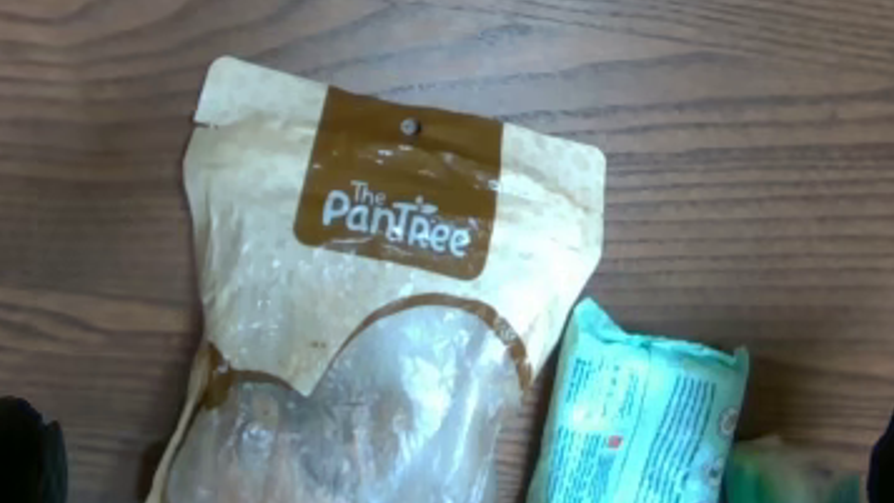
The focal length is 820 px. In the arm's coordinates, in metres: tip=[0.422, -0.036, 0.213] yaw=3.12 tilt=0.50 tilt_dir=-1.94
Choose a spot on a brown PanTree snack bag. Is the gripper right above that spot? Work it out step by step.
Brown PanTree snack bag: pixel (401, 221)
Going straight down, the gripper lands at: (337, 265)
Gap right in the image ≈ 0.023 m
Gap up in the image ≈ 0.014 m
Image right, in the arm's axes = (cos(yaw), sin(yaw)) = (cos(3.12), sin(3.12)) = (-1.000, 0.022)
Image up, in the arm's axes = (-sin(yaw), cos(yaw)) = (-0.022, -1.000)
Move = gap right * image right + gap up * image up = 0.023 * (-1.000, 0.022) + 0.014 * (-0.022, -1.000) = (-0.023, -0.013) m
Target = tip + move = (0.422, -0.036) + (-0.023, -0.013) = (0.399, -0.049) m
Length of the move = sqrt((-0.023)^2 + (-0.013)^2) = 0.026 m
Lined up (within 0.02 m)? 0.026 >= 0.02, so no
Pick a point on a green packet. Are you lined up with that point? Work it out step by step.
Green packet: pixel (647, 399)
Going straight down, the gripper lands at: (337, 265)
Gap right in the image ≈ 0.116 m
Gap up in the image ≈ -0.052 m
Image right, in the arm's axes = (cos(yaw), sin(yaw)) = (cos(3.12), sin(3.12)) = (-1.000, 0.022)
Image up, in the arm's axes = (-sin(yaw), cos(yaw)) = (-0.022, -1.000)
Move = gap right * image right + gap up * image up = 0.116 * (-1.000, 0.022) + (-0.052) * (-0.022, -1.000) = (-0.115, 0.055) m
Target = tip + move = (0.422, -0.036) + (-0.115, 0.055) = (0.307, 0.019) m
Length of the move = sqrt((-0.115)^2 + 0.055^2) = 0.127 m
Lined up (within 0.02 m)? 0.127 >= 0.02, so no
